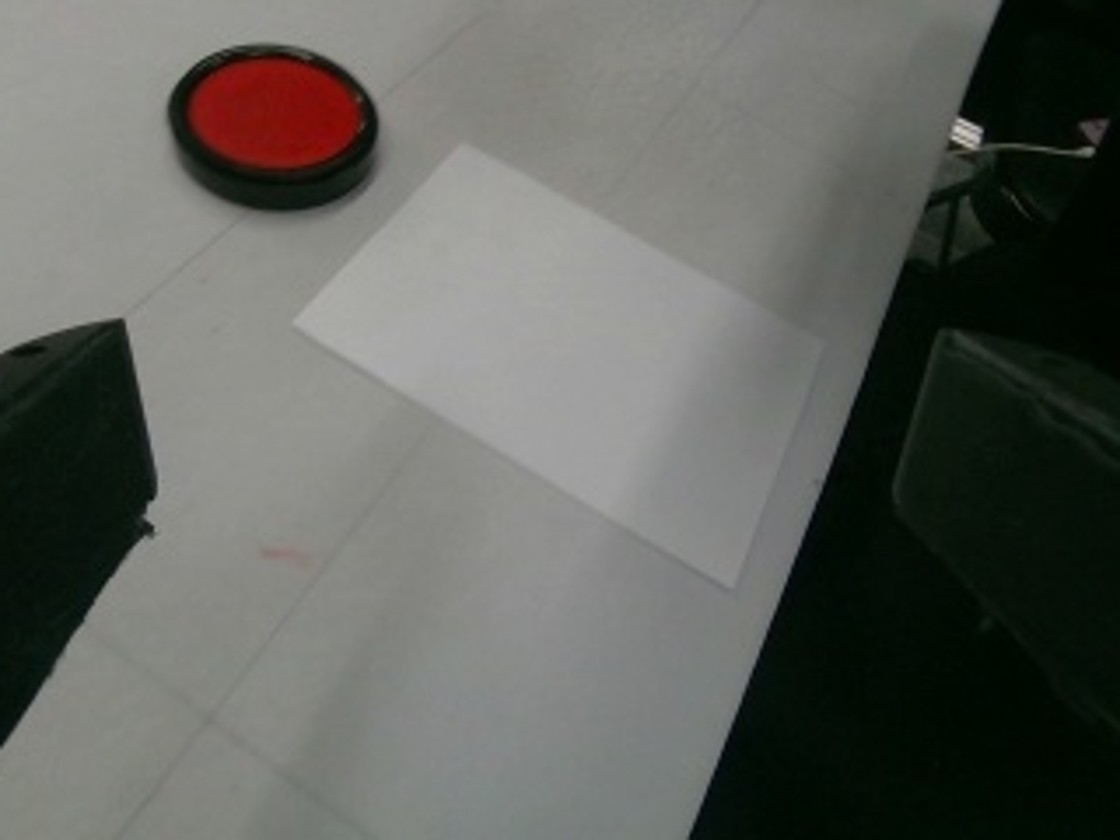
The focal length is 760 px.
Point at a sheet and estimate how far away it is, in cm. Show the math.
Pixel: (572, 362)
Opposite edges: (375, 236), (780, 467)
Size in pixels = sqrt((780 - 375)^2 + (467 - 236)^2) = 466 px
Real size ≈ 14.9 cm
Distance = focal length * real size / size in pixels = 760 * 14.9 / 466 = 24.3 cm
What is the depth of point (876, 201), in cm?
30.9
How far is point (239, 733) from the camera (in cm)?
17.1
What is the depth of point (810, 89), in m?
0.340
